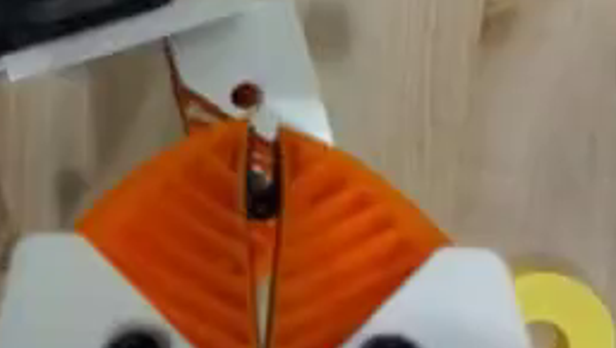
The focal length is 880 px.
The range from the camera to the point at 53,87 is 42 centimetres.
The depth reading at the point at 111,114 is 43 centimetres.
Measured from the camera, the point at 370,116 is 46 centimetres away.
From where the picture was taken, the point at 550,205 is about 49 centimetres away.
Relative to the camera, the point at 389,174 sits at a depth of 46 centimetres.
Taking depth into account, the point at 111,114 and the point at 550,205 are 24 centimetres apart.
